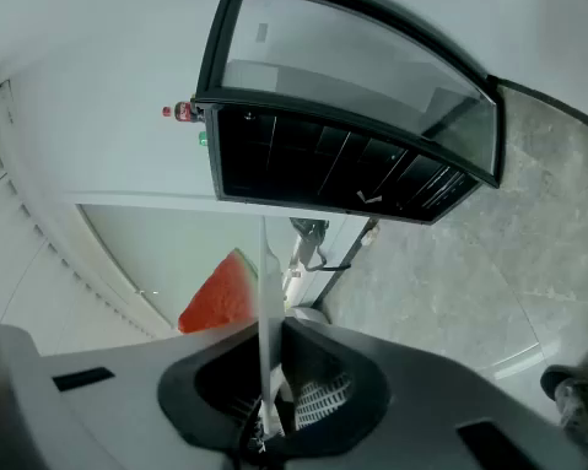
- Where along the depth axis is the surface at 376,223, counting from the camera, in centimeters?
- Depth: 138.4cm.
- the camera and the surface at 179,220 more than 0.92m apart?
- Yes
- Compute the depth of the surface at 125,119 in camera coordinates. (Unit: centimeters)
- 58.8cm or so.
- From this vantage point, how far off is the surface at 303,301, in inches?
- It's about 86.9in away.
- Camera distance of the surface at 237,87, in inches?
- The depth is 12.0in.
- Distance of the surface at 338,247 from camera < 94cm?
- No
